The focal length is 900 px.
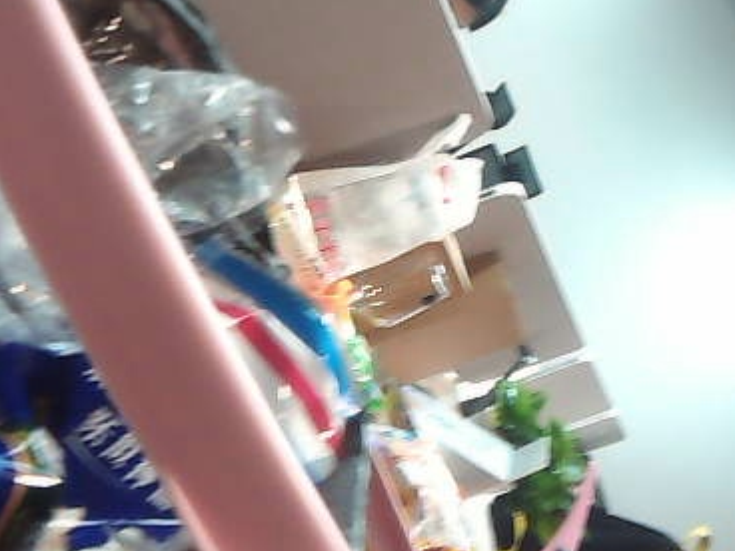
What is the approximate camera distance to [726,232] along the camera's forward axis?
4.896 metres

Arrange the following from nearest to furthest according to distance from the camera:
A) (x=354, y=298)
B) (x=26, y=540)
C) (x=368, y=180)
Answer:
(x=26, y=540) → (x=368, y=180) → (x=354, y=298)

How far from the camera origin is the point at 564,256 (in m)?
5.078

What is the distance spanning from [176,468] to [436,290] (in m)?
0.973

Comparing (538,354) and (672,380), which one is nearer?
(538,354)

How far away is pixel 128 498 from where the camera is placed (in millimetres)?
250

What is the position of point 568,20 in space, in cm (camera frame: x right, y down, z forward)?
(121.9, -155.3, 536.1)

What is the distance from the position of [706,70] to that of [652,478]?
7.715 ft

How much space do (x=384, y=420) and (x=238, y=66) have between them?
612mm

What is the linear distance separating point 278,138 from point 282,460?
13.8cm

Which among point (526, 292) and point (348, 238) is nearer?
point (348, 238)

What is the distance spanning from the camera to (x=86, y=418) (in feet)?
0.787

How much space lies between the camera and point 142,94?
0.202 meters

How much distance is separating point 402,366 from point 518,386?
29.9cm

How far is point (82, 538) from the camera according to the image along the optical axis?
23.7 centimetres

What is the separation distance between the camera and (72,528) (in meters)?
0.236

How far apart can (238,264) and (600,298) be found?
4.906m

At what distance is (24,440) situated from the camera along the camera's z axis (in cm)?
21.0

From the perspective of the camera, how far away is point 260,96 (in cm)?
20.9

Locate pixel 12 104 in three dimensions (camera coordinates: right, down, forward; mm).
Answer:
(-39, -19, 103)

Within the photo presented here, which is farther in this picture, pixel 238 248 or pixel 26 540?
pixel 238 248

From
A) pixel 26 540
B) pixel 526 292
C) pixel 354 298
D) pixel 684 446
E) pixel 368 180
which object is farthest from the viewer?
pixel 684 446

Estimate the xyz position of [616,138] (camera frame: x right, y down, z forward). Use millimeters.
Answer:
(1448, -797, 5144)
